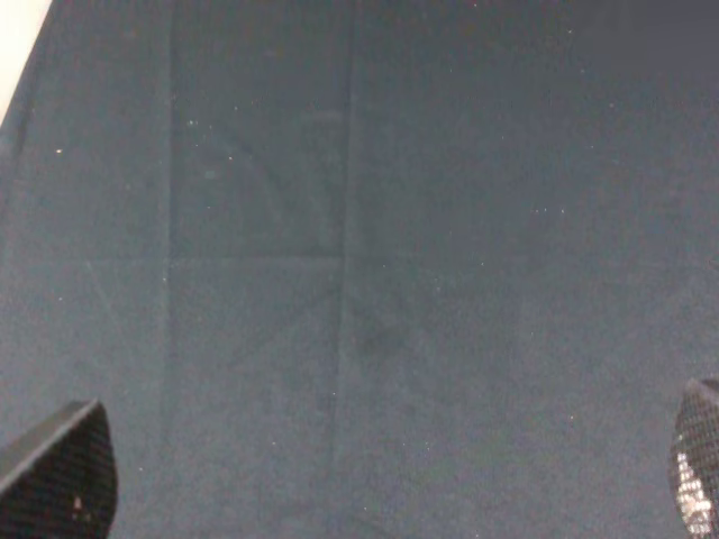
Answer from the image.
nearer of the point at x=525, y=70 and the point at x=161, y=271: The point at x=161, y=271.
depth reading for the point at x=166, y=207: 16.3 inches.
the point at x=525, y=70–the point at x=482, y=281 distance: 6.7 inches.
